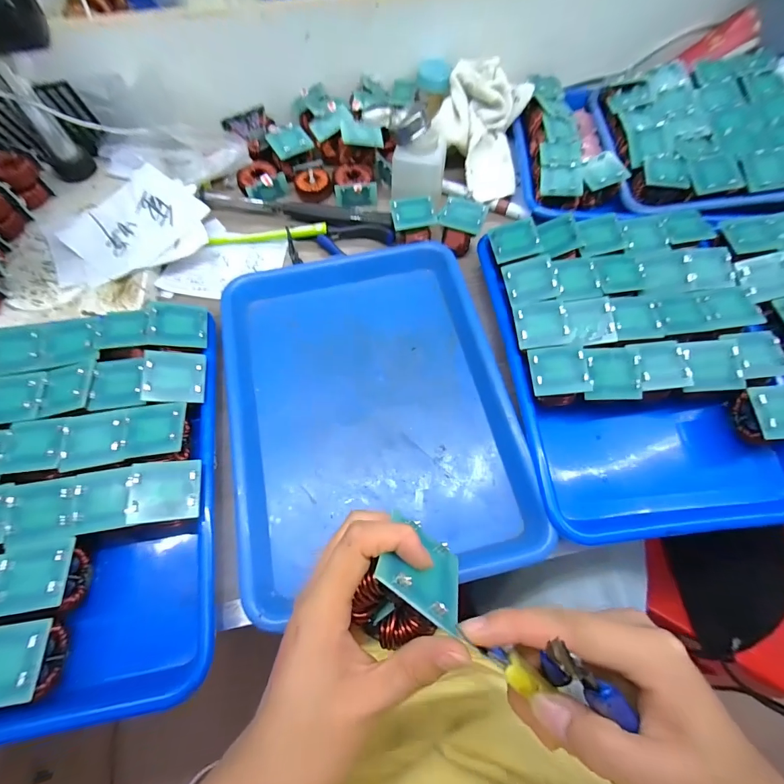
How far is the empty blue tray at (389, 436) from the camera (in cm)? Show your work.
Endpoints: (377, 250), (462, 580)
Actual span ≈ 32.3 cm
Span in the image = √((462 - 377)² + (580 - 250)²) = 341 px
Focal length ≈ 380 px
Distance from the camera = focal length × actual span / span in the image = 380 × 32.3 / 341 = 36.0 cm
